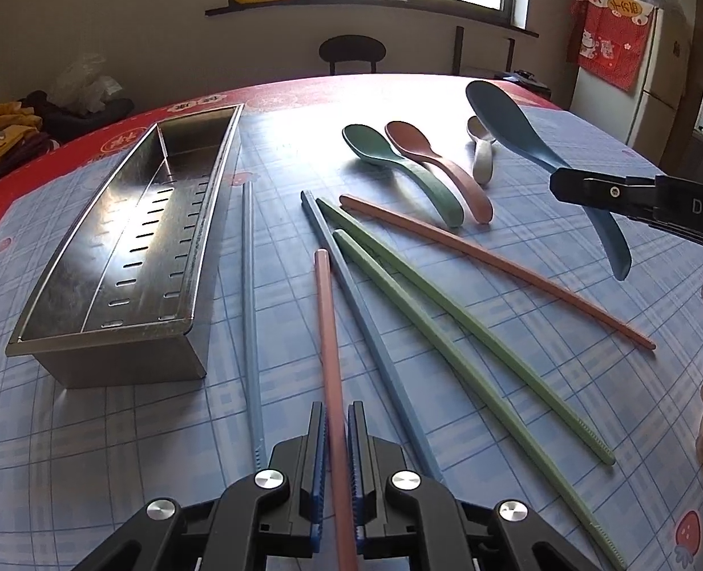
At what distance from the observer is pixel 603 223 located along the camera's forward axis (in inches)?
5.84

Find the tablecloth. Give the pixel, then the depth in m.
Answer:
[494,296], 0.176 m

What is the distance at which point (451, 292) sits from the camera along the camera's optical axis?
0.581 feet

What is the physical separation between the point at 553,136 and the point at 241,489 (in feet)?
1.761

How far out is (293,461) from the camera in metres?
0.081

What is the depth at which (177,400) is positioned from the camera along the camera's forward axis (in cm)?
12.9

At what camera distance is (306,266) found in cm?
18.9

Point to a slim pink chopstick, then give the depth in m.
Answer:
(331,354), 0.144 m

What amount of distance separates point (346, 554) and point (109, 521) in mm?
91

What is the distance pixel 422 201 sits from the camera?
24.2 cm

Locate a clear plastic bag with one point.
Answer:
[84, 79]

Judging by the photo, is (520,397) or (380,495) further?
(520,397)

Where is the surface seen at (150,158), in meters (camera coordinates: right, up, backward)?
(-0.182, 0.123, -0.272)

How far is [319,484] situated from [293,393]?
0.205 feet

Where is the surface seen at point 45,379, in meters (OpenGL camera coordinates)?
(-0.161, -0.045, -0.128)

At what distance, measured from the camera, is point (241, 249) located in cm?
19.9

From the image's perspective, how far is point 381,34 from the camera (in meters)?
1.147

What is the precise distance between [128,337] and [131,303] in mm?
78

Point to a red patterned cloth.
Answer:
(609, 42)

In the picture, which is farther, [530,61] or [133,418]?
[530,61]

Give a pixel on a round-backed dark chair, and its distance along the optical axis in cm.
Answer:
(352,51), 109.2 cm

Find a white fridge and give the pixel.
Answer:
(657, 75)

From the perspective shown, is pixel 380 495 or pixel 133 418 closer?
pixel 380 495
